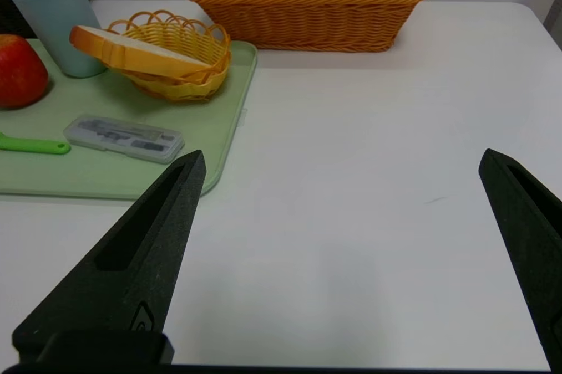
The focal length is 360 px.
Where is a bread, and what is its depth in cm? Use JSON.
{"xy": [128, 54], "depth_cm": 31.3}
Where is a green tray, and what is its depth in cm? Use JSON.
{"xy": [94, 173], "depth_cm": 34.2}
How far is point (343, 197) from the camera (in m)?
0.32
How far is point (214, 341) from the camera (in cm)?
24.2
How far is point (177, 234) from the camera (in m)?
0.10
